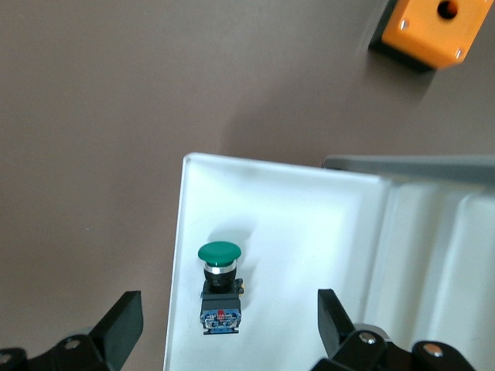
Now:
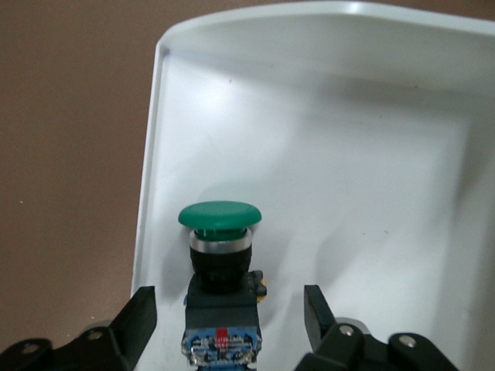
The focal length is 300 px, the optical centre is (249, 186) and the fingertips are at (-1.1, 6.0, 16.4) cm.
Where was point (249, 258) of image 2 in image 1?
[235, 274]
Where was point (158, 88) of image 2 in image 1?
[185, 179]
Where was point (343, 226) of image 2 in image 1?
[289, 254]
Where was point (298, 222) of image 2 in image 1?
[262, 253]
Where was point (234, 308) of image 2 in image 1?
[226, 300]
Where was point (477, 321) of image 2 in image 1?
[364, 305]
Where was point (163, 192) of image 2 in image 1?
[188, 236]
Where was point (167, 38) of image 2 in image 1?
[190, 155]
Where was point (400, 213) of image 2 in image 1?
[320, 248]
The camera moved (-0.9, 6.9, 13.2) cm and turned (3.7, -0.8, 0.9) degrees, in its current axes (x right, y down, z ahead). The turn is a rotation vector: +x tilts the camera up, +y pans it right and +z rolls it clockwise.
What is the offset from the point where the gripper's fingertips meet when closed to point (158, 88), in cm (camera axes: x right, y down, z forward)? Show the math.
In image 1: (185, 179)
Lens distortion: small
Corrected for the turn = (185, 179) rotated by (-3.7, 0.8, -0.9) degrees = (189, 199)
Shift in y = 199 - 88 = 111 px
Pixels from centre = 199 - 186 = 13 px
Depth = (focal length * move down - pixels from centre * move ahead) / shift = (300 * 6.9 - 13 * 13.2) / 111 = (2070 - 171.6) / 111 = 1898.4 / 111 = 17.1 cm
Right of the camera = (x - centre x) * depth / focal length = (158 - 249) * 17.1 / 300 = -5.2 cm
Down from the camera = (y - centre y) * depth / focal length = (88 - 186) * 17.1 / 300 = -5.6 cm
From the fingertips = (right, down, depth) - fingertips = (-5.2, -5.6, 17.1) - (-1.1, 6.0, 16.4) = (-4.1, -11.6, 0.7) cm
If I closed now, would that point be between the fingertips? no
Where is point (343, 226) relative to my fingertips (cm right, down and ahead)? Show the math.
In image 1: (289, 254)
Lens distortion: small
Corrected for the turn = (289, 254) rotated by (-3.7, 0.8, -0.9) degrees = (295, 274)
Shift in x = 295 - 343 = -48 px
Pixels from centre = 295 - 249 = 46 px
Depth = (focal length * move right - pixels from centre * move ahead) / shift = (300 * (-0.9) - 46 * 13.2) / (-48) = (-270 - 607.2) / (-48) = -877.2 / (-48) = 18.3 cm
Right of the camera = (x - centre x) * depth / focal length = (343 - 249) * 18.3 / 300 = 5.7 cm
Down from the camera = (y - centre y) * depth / focal length = (226 - 186) * 18.3 / 300 = 2.4 cm
From the fingertips = (right, down, depth) - fingertips = (5.7, 2.4, 18.3) - (-1.1, 6.0, 16.4) = (6.8, -3.6, 1.9) cm
If I closed now, would that point be between the fingertips? no
